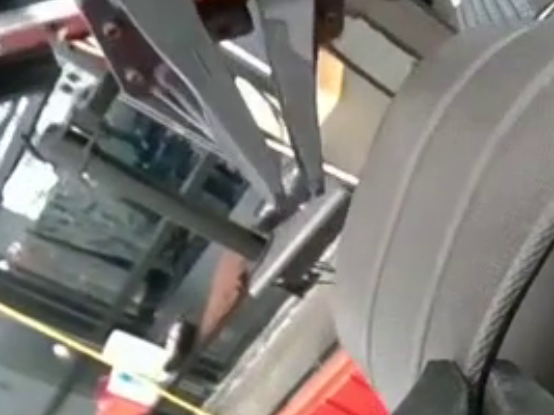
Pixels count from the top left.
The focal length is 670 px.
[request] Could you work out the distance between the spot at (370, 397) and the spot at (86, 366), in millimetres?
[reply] 4502
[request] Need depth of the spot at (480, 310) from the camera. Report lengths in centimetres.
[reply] 10.2
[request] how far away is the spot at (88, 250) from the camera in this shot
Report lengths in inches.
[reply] 172.6
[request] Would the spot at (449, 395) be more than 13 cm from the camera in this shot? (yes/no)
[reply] no
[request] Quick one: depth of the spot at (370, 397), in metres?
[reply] 0.546
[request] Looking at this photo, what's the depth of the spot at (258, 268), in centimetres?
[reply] 121.4
